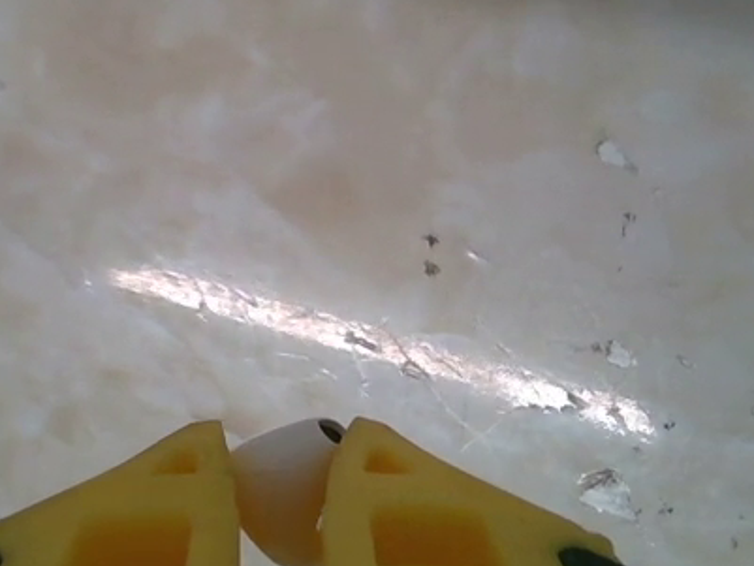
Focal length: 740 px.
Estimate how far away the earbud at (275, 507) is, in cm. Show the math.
Physical size ≈ 1.6 cm
Edges: (267, 554), (291, 423)
Size in the image = √((291 − 267)² + (554 − 423)²) = 133 px
Depth = focal length × physical size ÷ size in the image = 740 × 1.6 ÷ 133 = 8.9 cm
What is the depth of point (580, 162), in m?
0.19
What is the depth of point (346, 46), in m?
0.20
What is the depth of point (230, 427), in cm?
23.4
